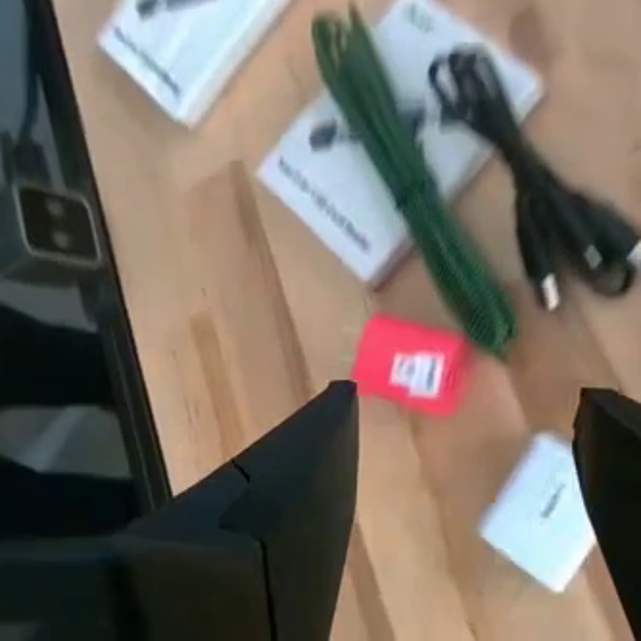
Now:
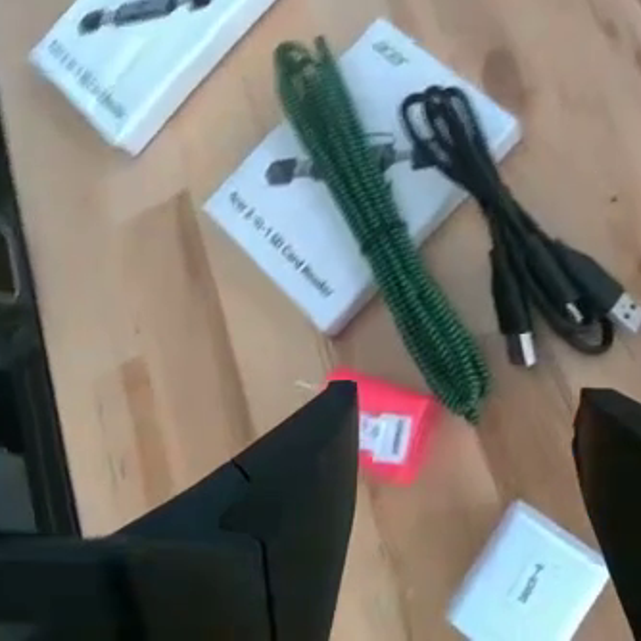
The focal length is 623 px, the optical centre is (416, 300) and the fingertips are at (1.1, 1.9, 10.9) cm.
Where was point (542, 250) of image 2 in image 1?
[563, 202]
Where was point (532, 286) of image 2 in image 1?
[554, 236]
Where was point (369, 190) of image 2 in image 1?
[402, 151]
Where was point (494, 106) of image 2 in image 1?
[517, 65]
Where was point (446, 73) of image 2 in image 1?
[472, 35]
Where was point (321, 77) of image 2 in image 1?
[355, 48]
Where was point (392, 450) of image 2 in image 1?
[426, 385]
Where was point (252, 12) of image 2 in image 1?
out of view
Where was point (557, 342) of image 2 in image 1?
[580, 286]
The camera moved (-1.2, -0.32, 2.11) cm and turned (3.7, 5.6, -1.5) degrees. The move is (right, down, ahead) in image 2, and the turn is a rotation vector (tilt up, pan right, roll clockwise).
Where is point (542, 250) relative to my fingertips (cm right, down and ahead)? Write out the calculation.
In image 1: (563, 202)
Lens distortion: small
Without the rotation = (563, 202) rotated by (-3.7, -5.6, 1.5) degrees = (501, 247)
Parallax in x = 501 - 542 = -41 px
Pixels from centre = 501 - 416 = 85 px
Depth = (focal length * move right - pixels from centre * move ahead) / parallax = (623 * (-1.2) - 85 * 2.11) / (-41) = (-747.6 - 179.35) / (-41) = -926.95 / (-41) = 22.6 cm
Right of the camera = (x - centre x) * depth / focal length = (542 - 416) * 22.6 / 623 = 4.6 cm
Down from the camera = (y - centre y) * depth / focal length = (250 - 300) * 22.6 / 623 = -1.8 cm
Offset = (right, down, depth) - fingertips = (4.6, -1.8, 22.6) - (1.1, 1.9, 10.9) = (3.5, -3.7, 11.7) cm
Would closing now pinch that exact spot? no
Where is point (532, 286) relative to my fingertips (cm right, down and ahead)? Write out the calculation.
In image 1: (554, 236)
Lens distortion: small
Without the rotation = (554, 236) rotated by (-3.7, -5.6, 1.5) degrees = (492, 280)
Parallax in x = 492 - 532 = -40 px
Pixels from centre = 492 - 416 = 76 px
Depth = (focal length * move right - pixels from centre * move ahead) / parallax = (623 * (-1.2) - 76 * 2.11) / (-40) = (-747.6 - 160.36) / (-40) = -907.96 / (-40) = 22.7 cm
Right of the camera = (x - centre x) * depth / focal length = (532 - 416) * 22.7 / 623 = 4.2 cm
Down from the camera = (y - centre y) * depth / focal length = (286 - 300) * 22.7 / 623 = -0.5 cm
Offset = (right, down, depth) - fingertips = (4.2, -0.5, 22.7) - (1.1, 1.9, 10.9) = (3.1, -2.4, 11.8) cm
Would closing now pinch that exact spot? no
